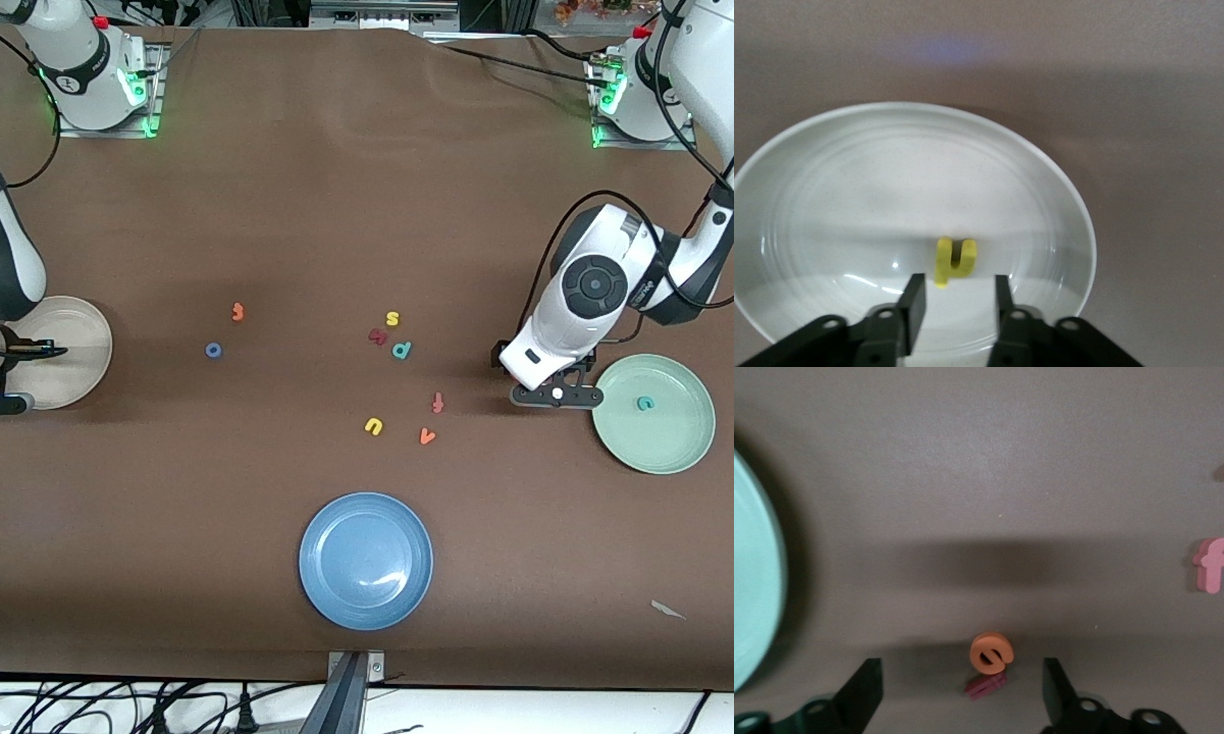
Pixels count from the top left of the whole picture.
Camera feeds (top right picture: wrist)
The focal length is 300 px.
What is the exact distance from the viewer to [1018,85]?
143 mm

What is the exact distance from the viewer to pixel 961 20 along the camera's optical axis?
0.130 m

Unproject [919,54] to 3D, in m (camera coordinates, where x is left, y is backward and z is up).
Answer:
(0.028, -0.135, 0.060)

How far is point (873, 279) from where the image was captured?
187mm

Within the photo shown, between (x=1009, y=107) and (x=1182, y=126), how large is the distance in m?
0.093

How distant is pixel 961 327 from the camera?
8.22 inches

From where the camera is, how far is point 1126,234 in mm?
186

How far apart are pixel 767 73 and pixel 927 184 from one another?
0.294 feet

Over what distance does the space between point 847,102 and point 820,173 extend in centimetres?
3.9

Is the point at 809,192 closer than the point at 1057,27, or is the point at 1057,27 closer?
the point at 1057,27

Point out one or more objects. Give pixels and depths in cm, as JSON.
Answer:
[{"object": "beige plate", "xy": [1070, 199], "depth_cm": 14.7}]

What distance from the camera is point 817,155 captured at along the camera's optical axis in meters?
0.143

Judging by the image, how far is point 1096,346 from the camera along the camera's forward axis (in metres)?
0.097

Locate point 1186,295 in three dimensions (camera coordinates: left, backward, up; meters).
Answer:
(-0.149, -0.212, -0.080)

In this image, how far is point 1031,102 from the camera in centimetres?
14.7

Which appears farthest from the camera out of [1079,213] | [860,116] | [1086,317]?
[1086,317]

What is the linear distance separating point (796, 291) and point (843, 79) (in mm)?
134

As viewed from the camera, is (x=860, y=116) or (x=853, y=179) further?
(x=853, y=179)
